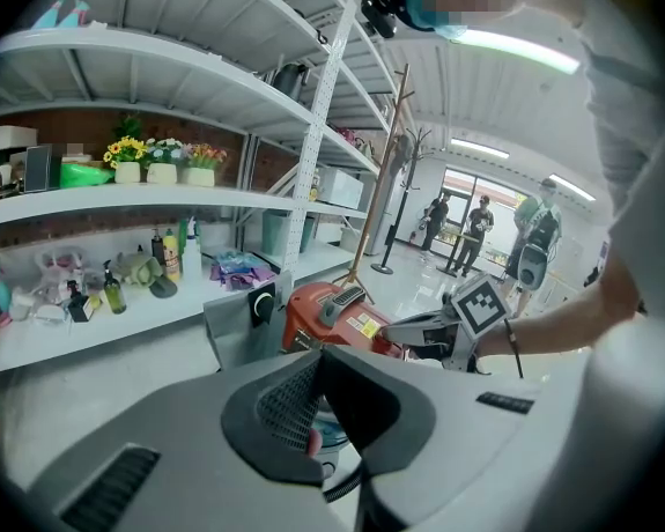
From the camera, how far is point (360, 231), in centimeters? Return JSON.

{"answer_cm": 175.7}

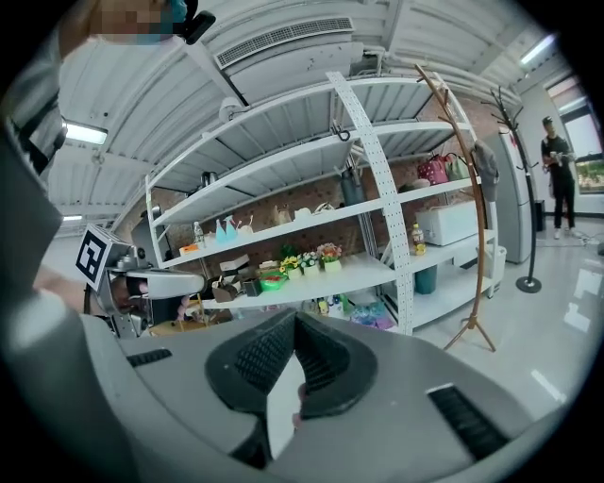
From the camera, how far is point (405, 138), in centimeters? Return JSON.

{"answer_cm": 78.7}

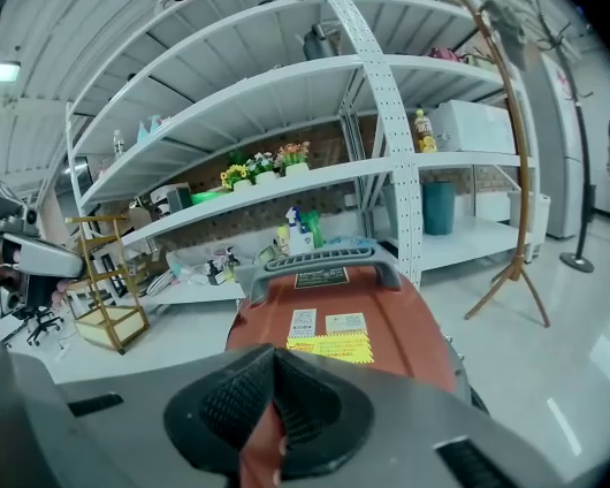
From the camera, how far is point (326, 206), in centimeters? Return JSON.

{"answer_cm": 129.6}

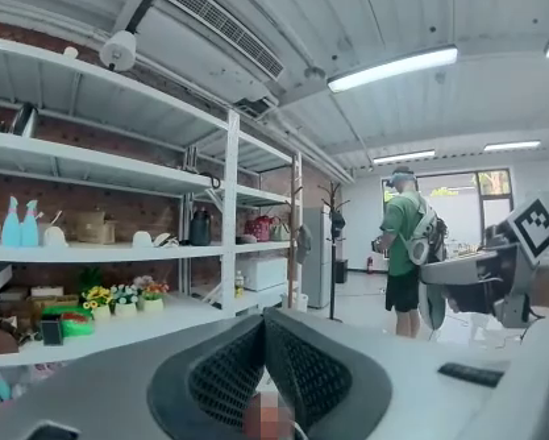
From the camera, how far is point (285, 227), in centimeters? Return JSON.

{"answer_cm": 191.5}

